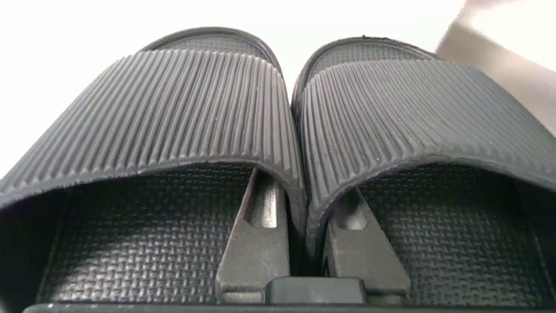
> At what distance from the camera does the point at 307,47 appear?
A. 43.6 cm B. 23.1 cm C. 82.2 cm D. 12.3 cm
A
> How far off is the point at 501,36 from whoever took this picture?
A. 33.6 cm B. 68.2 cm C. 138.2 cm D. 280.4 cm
A
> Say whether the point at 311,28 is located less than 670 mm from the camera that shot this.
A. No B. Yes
B
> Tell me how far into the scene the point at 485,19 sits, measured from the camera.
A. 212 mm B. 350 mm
B
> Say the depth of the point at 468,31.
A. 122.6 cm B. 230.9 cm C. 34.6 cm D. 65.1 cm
C
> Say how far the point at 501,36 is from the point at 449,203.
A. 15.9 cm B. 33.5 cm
B
